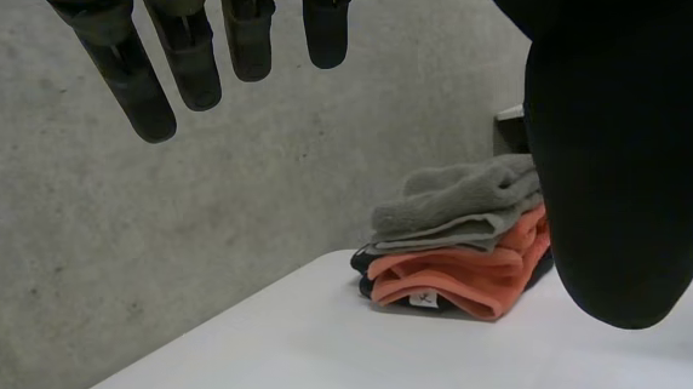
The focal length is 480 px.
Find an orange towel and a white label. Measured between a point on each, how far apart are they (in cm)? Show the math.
Orange towel: at (479, 281), depth ≈ 57.0 cm
White label: at (428, 298), depth ≈ 59.9 cm
Difference in the image plane ≈ 6.1 cm
Depth difference = 59.9 - 57.0 = 2.9 cm
Total distance = sqrt(difference in the image plane^2 + depth difference^2) = sqrt(6.1^2 + 2.9^2) = 6.8 cm
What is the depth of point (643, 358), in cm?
43.1
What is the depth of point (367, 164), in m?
1.141
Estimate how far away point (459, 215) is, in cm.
57.4
